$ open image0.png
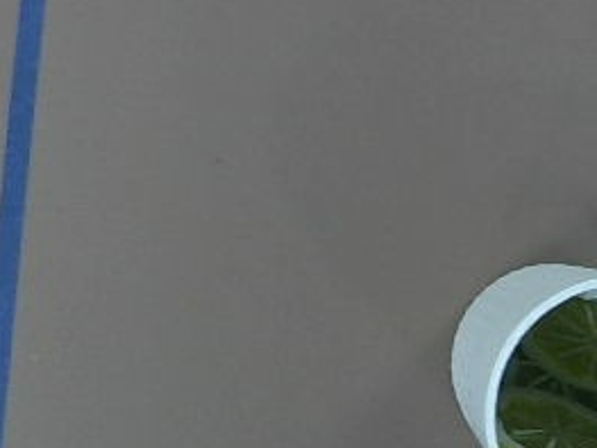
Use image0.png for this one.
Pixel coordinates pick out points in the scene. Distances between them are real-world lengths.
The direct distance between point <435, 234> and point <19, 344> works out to 16.4 centimeters.
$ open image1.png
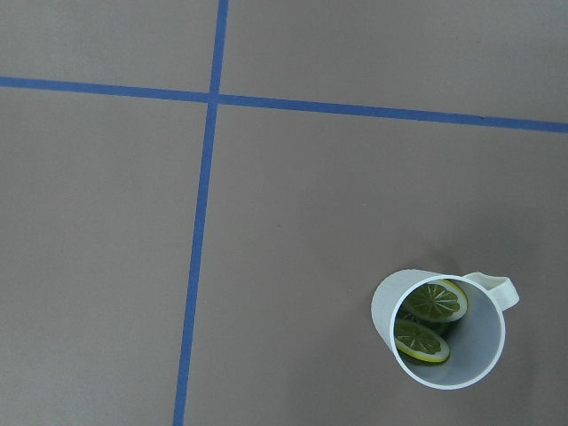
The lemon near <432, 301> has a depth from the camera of 35.8 centimeters.
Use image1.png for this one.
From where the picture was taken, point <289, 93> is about 40.9 centimeters away.
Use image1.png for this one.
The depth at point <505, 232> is 39.5 centimeters.
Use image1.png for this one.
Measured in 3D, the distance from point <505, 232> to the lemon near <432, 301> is 10.8 centimeters.
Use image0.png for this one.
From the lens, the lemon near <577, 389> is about 39.9 centimeters away.
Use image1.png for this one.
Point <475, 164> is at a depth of 39.9 centimeters.
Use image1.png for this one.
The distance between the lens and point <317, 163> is 40.4 centimeters.
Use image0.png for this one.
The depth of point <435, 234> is 40.8 centimeters.
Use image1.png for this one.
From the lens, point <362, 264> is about 39.7 centimeters away.
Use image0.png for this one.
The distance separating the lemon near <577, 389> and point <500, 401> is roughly 3.5 centimeters.
